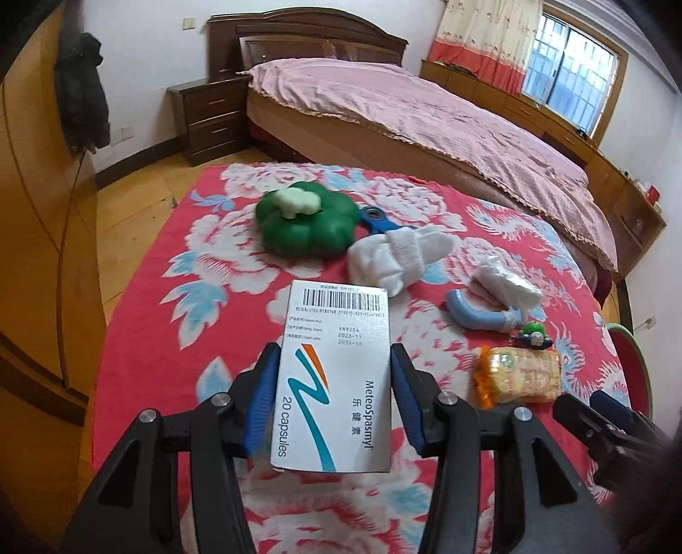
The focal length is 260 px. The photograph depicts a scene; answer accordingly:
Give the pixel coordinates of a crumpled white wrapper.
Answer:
(507,285)

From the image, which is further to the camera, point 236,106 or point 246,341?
point 236,106

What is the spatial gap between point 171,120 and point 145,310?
1.782 meters

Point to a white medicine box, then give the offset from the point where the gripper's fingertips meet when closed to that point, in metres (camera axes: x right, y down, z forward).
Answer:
(337, 375), offset (0.000, 0.004, -0.026)

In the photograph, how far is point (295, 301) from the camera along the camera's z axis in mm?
121

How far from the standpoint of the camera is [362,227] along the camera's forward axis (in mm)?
250

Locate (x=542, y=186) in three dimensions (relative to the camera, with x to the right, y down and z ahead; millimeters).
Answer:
(635, -299, 590)

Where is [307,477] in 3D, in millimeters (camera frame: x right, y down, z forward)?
(-17, 109, 116)

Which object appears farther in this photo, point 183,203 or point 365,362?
point 183,203

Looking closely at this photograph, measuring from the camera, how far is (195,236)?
0.216 metres

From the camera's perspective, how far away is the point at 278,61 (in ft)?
3.981

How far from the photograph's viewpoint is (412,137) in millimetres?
754

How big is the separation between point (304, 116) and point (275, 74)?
1.583 feet

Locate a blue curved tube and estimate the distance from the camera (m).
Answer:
(472,317), 0.181 m

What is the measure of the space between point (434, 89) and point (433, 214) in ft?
7.055

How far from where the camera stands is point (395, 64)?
1.888 metres

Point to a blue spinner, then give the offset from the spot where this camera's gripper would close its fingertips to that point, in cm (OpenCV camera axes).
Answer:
(375, 217), offset (3.7, -9.9, 12.1)

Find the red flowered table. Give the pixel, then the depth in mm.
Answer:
[162, 333], 154 mm

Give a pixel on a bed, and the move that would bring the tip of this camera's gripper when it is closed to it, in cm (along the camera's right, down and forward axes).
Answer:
[426,123], offset (31.9, -60.4, 64.7)

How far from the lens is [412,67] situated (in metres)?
2.272

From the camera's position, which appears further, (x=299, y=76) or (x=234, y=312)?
(x=299, y=76)

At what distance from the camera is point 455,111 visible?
45.60 inches

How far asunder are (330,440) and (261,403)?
0.032m
